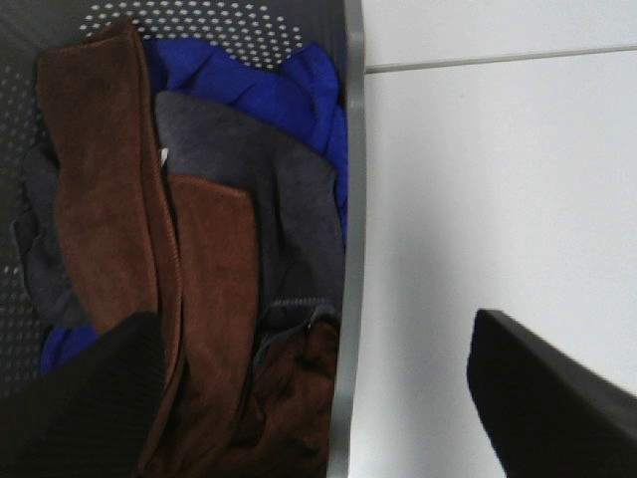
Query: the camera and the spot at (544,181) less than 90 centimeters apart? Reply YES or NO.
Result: YES.
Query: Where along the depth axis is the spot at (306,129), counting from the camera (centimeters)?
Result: 39.3 centimeters.
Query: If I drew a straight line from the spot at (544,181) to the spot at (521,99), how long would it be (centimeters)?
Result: 7.8 centimeters.
